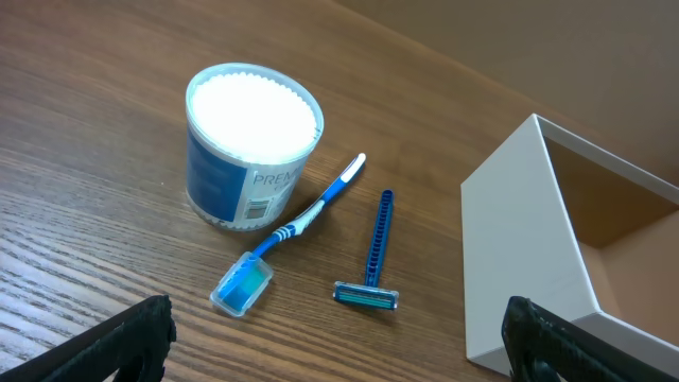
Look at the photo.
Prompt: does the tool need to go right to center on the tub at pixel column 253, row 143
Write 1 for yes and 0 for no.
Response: 0

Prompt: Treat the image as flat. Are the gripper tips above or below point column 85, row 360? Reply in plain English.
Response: The gripper tips appear above point column 85, row 360 in the image.

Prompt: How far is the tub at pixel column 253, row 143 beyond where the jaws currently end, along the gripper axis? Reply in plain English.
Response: The fingertips would draw level with the tub at pixel column 253, row 143 after a forward move of 111 mm.

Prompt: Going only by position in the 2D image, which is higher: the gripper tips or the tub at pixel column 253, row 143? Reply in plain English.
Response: The tub at pixel column 253, row 143 is higher in the 2D image.

